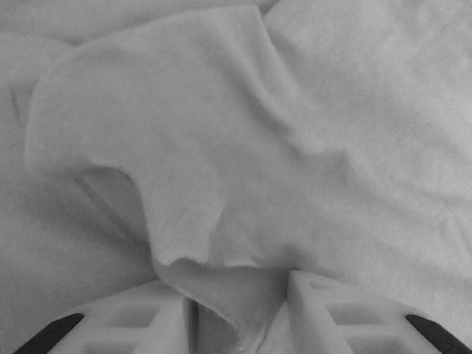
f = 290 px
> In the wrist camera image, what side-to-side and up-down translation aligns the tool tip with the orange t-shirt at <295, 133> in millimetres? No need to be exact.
right 16 mm; up 45 mm
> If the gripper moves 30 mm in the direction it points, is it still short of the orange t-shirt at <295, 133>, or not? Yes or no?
no
